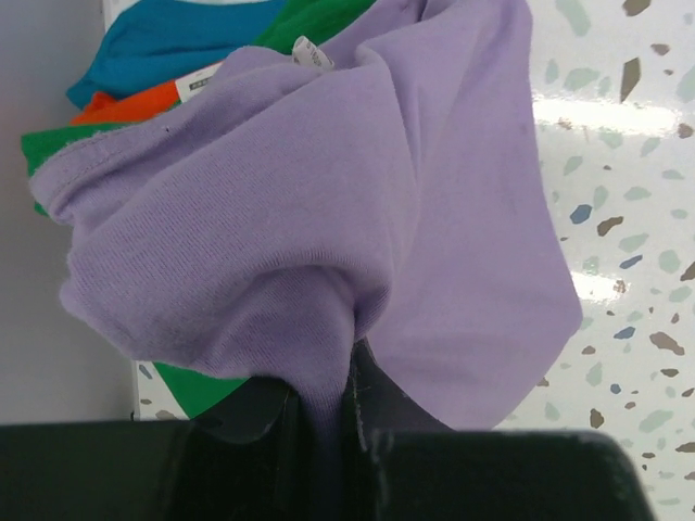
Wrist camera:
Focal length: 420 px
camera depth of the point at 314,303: 95 mm
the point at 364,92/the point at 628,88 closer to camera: the point at 364,92
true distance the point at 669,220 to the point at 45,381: 454 mm
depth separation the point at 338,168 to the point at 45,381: 188 mm
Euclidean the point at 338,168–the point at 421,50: 88 mm
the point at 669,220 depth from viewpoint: 297 mm
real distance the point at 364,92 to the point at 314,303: 62 mm
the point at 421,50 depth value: 163 mm
